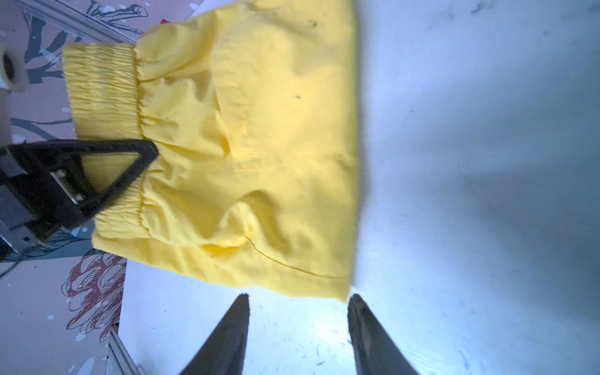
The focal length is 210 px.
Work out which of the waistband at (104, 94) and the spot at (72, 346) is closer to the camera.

the waistband at (104, 94)

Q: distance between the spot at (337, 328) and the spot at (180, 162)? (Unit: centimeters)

~20.1 centimeters

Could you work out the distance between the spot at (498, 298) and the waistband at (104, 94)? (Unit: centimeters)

~32.0 centimeters

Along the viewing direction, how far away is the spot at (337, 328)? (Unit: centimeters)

~17.6 centimeters

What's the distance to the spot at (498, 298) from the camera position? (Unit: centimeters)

~11.9 centimeters

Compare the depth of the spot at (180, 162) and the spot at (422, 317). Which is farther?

the spot at (180, 162)

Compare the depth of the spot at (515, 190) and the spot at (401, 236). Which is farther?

the spot at (401, 236)

